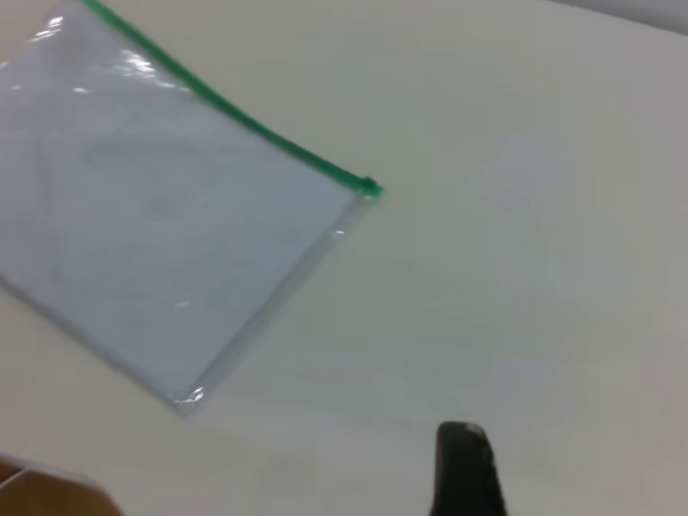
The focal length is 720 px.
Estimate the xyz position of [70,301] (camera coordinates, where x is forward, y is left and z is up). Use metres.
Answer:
(0.501, 0.189, -0.030)

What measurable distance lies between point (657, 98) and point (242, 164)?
0.39 metres

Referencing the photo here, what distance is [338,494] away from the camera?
0.45 meters

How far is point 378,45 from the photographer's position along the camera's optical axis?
0.67 m

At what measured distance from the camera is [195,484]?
0.45 m

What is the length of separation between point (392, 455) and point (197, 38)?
0.41 metres

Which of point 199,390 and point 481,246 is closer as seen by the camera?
point 199,390

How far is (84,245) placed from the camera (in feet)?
1.73

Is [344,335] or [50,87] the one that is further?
[50,87]

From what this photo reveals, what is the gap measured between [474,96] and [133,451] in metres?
0.41

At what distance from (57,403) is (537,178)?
0.41 m

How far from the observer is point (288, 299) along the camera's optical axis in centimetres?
52.2

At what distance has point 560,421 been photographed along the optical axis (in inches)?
19.48

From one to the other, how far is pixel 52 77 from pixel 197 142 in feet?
0.45

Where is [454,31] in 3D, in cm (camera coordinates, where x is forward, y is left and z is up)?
(69.5, -10.5, 21.4)

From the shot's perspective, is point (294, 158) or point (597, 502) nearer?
point (597, 502)

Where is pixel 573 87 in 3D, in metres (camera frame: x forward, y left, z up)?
(0.672, -0.210, 0.156)

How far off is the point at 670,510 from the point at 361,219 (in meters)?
0.29

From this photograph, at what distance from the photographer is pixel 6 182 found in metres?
0.55

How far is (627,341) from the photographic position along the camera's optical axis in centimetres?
53.5

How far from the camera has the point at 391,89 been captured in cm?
64.5
